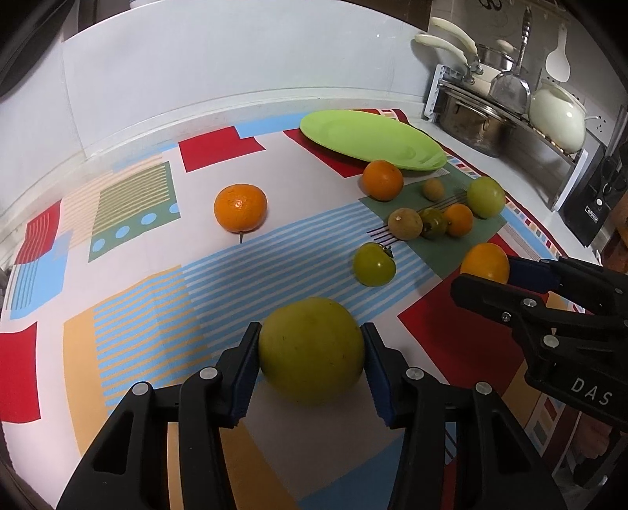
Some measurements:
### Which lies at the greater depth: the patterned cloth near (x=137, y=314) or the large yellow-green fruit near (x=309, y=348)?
the patterned cloth

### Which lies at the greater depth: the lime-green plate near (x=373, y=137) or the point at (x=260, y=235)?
the lime-green plate near (x=373, y=137)

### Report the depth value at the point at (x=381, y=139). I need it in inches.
12.8 in

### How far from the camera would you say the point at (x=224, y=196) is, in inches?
6.3 in

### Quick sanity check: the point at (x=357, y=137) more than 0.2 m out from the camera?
yes

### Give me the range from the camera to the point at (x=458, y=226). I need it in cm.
18.6 cm

